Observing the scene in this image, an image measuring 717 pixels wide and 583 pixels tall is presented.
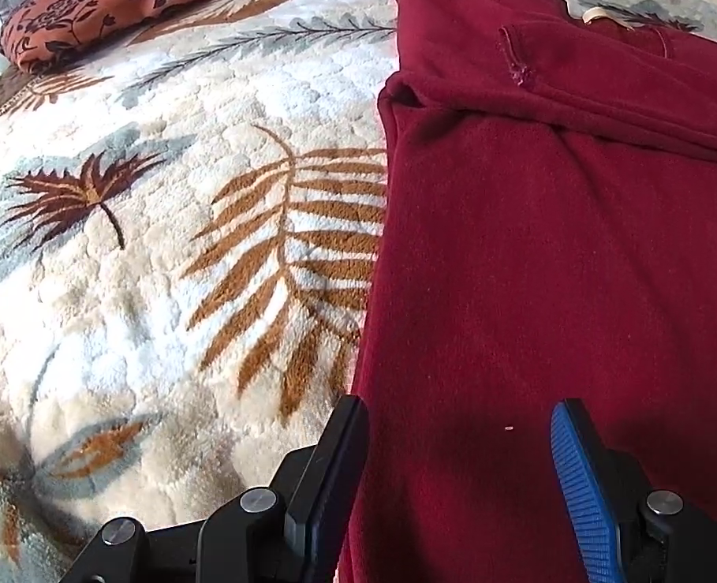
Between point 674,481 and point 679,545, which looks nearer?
point 679,545

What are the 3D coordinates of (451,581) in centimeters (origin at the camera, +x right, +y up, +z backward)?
(2.3, -8.2, -11.8)

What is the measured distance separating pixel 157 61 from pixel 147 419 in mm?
310

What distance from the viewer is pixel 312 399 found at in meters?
0.157

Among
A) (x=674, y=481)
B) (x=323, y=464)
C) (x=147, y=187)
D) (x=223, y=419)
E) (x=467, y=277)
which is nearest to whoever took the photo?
(x=323, y=464)

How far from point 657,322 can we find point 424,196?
0.109 meters

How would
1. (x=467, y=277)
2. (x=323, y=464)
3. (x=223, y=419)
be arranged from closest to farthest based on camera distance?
(x=323, y=464)
(x=223, y=419)
(x=467, y=277)

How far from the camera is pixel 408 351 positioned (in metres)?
0.159

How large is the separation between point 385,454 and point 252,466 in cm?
4.3

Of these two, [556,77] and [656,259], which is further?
[556,77]

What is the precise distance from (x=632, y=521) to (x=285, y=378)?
118 mm

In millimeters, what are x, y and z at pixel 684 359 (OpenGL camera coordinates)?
(116, -25, -145)

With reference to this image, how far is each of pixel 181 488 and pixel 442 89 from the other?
0.732ft

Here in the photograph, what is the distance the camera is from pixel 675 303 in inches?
6.39

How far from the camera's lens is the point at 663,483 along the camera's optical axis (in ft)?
0.400

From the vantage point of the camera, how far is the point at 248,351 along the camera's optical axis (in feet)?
0.552

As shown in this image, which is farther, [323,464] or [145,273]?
[145,273]

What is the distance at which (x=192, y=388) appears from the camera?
6.42 inches

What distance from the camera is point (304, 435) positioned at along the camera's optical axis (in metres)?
0.150

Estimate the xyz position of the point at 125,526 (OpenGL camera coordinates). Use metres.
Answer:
(-0.046, -0.042, -0.076)

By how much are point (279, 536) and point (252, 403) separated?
3.25 inches

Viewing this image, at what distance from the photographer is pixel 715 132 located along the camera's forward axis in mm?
218

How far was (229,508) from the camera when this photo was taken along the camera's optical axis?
0.080 metres
